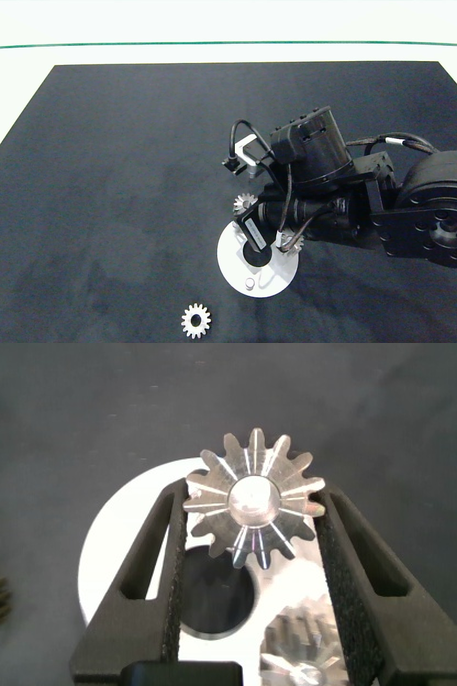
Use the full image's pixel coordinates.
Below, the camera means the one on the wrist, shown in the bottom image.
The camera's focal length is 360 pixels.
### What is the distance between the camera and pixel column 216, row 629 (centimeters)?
18.8 cm.

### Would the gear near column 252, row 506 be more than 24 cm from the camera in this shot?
No.

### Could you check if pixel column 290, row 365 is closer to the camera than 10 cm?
No.

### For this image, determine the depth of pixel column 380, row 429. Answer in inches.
6.8 in.

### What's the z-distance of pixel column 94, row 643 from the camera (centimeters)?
6.9 cm.

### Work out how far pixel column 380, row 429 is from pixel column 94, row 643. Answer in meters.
0.158 m.

